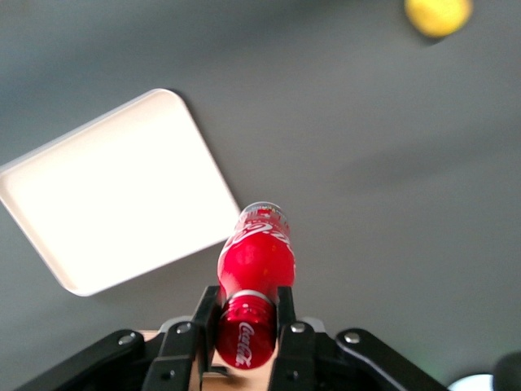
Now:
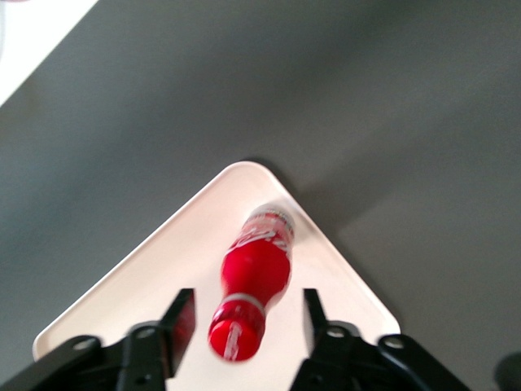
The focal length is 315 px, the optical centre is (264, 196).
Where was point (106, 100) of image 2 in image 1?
[82, 23]
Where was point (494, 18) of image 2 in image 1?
[333, 48]
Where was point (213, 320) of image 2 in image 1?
moved
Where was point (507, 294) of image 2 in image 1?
[307, 217]
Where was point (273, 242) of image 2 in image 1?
moved
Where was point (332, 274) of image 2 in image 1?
[208, 179]
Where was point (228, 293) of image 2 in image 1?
moved
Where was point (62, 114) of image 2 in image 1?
[48, 22]
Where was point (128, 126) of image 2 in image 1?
[95, 46]
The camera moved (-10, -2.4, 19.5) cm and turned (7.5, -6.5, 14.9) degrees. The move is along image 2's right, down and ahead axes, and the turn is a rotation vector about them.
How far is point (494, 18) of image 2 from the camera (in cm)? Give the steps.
Same point in image 1: (333, 48)
Lens distortion: small
With the camera's turn undone = (333, 48) rotated by (-7.5, 6.5, -14.9) degrees = (332, 76)
Shift in x = 332 - 494 = -162 px
Pixels from centre = 332 - 264 = 68 px
Depth = (focal length * move right - pixels from centre * move ahead) / shift = (315 * (-10) - 68 * 19.5) / (-162) = (-3150 - 1326) / (-162) = -4476 / (-162) = 27.6 cm
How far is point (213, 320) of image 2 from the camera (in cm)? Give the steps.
Same point in image 1: it moved, so can't triangulate
Estimated depth ~ 15.6 cm
